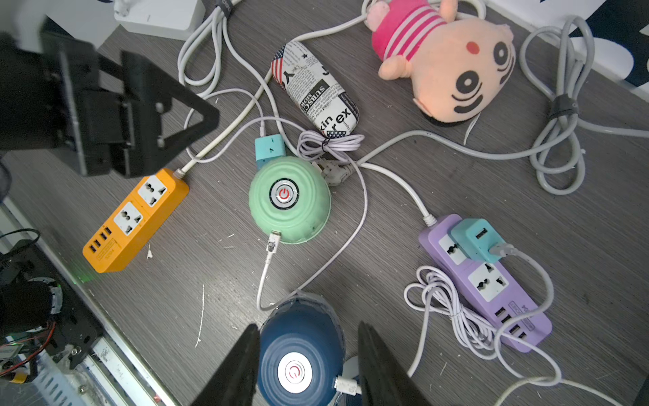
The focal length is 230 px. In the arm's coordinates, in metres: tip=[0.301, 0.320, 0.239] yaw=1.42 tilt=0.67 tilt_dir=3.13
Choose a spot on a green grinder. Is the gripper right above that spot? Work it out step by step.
Green grinder: at (290, 200)
Where the gripper would land: (331, 279)
Offset right in the picture ≈ -0.034 m
Offset up in the picture ≈ 0.078 m
Picture right, in the arm's axes = (cos(yaw), sin(yaw)) = (cos(1.42), sin(1.42)) = (0.150, 0.989)
Picture up, in the arm's axes = (-sin(yaw), cos(yaw)) = (-0.989, 0.150)
Move = offset right × picture right + offset up × picture up = -0.034 × (0.150, 0.989) + 0.078 × (-0.989, 0.150) = (-0.082, -0.022) m
New position = tip + move = (0.301, 0.320) + (-0.082, -0.022) = (0.219, 0.298) m
Distance to move = √((-0.082)² + (-0.022)²) = 0.085 m
Lined up (within 0.02 m)? 0.085 ≥ 0.02, so no
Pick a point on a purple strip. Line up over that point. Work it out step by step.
Purple strip: at (492, 280)
Where the gripper would land: (331, 279)
Offset right in the picture ≈ 0.189 m
Offset up in the picture ≈ 0.006 m
Picture right, in the arm's axes = (cos(yaw), sin(yaw)) = (cos(1.42), sin(1.42)) = (0.150, 0.989)
Picture up, in the arm's axes = (-sin(yaw), cos(yaw)) = (-0.989, 0.150)
Move = offset right × picture right + offset up × picture up = 0.189 × (0.150, 0.989) + 0.006 × (-0.989, 0.150) = (0.022, 0.188) m
New position = tip + move = (0.301, 0.320) + (0.022, 0.188) = (0.323, 0.508) m
Distance to move = √(0.022² + 0.188²) = 0.189 m
Lined up before moving (within 0.02 m)? 0.189 ≥ 0.02, so no
